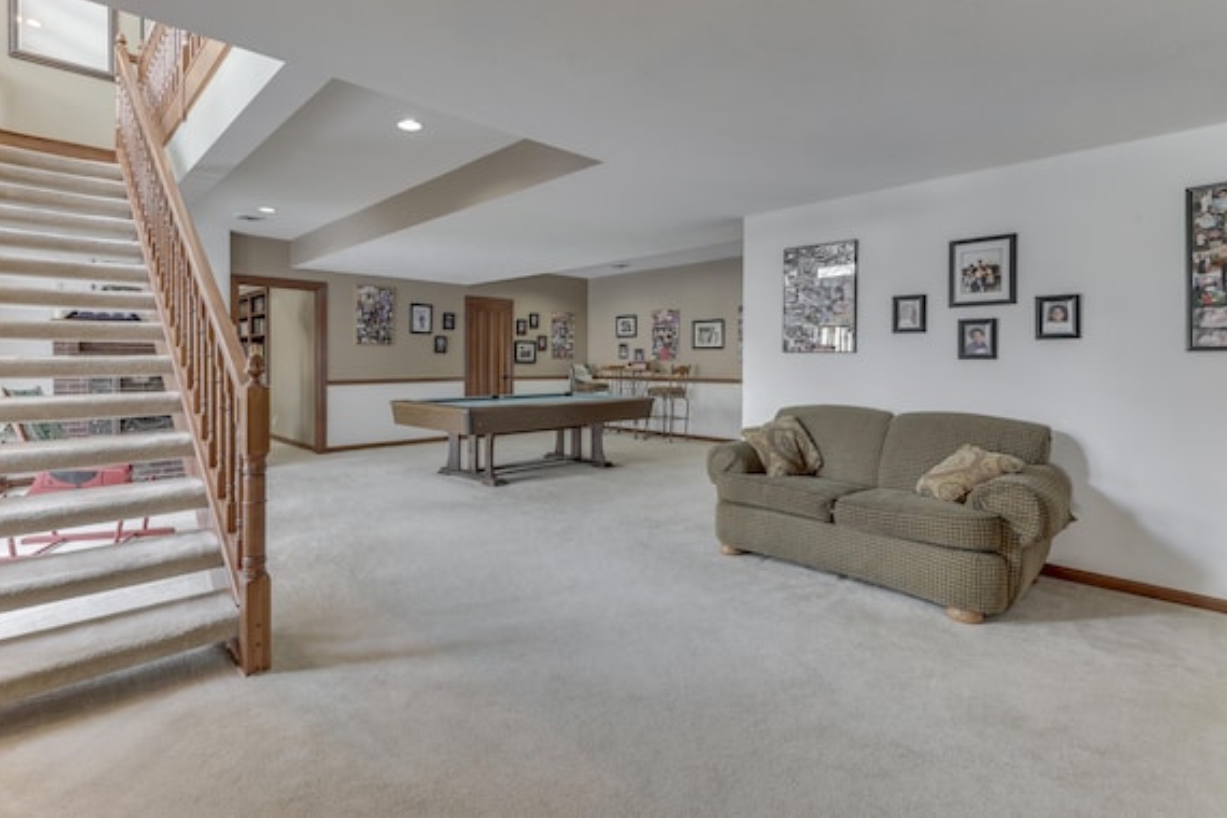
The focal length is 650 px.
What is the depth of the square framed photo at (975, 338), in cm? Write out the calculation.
Endpoints: (977, 318), (977, 360)
Actual size ≈ 24.5 cm
Size in pixels = 360 - 318 = 42 px
Distance from the camera = focal length × actual size / size in pixels = 650 × 24.5 / 42 = 379.2 cm
